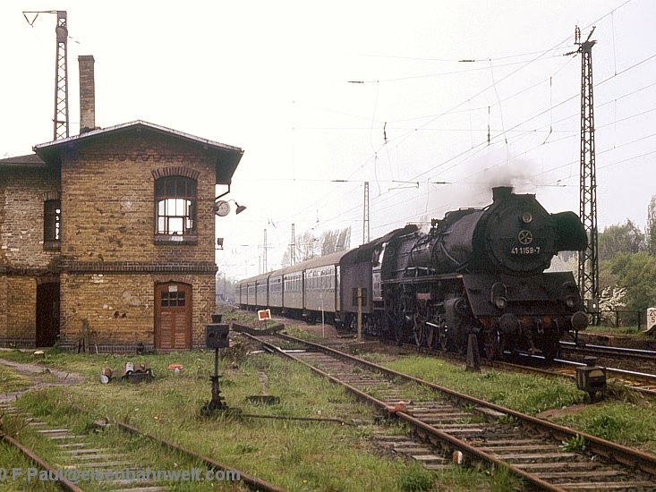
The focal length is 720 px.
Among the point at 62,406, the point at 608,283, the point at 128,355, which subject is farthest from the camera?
the point at 608,283

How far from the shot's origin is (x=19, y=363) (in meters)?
17.2

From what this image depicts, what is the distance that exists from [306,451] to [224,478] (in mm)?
1505

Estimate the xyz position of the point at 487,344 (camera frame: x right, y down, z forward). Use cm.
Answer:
(339, 210, 1527)

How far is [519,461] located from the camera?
7.25m

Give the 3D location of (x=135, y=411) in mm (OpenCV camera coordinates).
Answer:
(-2688, 2319, 9961)

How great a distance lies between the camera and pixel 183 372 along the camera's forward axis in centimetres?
1475

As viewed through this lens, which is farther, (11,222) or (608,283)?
(608,283)

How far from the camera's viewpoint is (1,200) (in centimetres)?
2165

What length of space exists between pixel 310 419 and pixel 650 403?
4552mm

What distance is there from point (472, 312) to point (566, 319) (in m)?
1.90

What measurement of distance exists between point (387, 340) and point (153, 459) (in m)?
16.6

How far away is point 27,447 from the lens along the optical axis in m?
7.72

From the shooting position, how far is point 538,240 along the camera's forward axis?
15319 millimetres

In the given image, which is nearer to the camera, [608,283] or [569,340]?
[569,340]

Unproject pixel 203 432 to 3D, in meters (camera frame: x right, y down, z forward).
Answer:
(-1.52, 2.29, 8.75)

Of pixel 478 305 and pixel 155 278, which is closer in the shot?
pixel 478 305

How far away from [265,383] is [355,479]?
6565mm

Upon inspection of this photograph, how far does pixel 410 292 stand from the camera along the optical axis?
19.5 m

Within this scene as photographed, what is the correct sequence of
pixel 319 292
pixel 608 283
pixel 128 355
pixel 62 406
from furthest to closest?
pixel 608 283, pixel 319 292, pixel 128 355, pixel 62 406

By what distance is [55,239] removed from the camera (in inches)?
867

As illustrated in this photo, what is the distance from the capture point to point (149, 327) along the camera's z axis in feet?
63.5

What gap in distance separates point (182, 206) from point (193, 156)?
4.75ft
